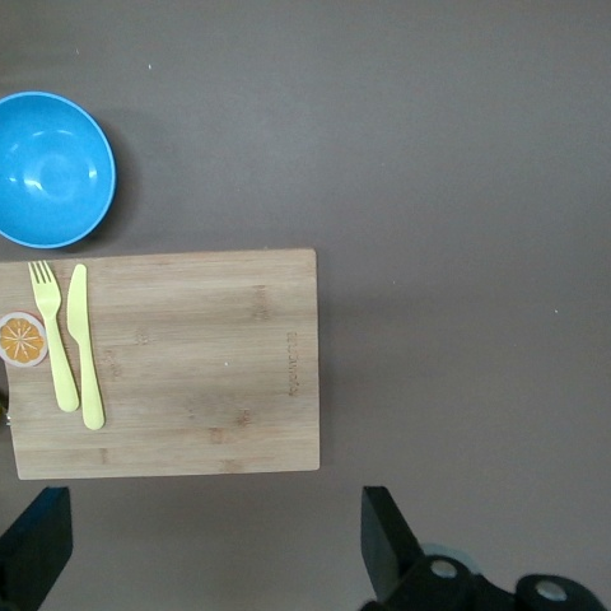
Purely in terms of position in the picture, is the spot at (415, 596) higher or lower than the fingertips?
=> Lower
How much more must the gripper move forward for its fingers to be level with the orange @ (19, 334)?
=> 336 mm
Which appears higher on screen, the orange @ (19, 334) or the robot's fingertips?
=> The orange @ (19, 334)
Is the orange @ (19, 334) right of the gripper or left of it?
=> Left
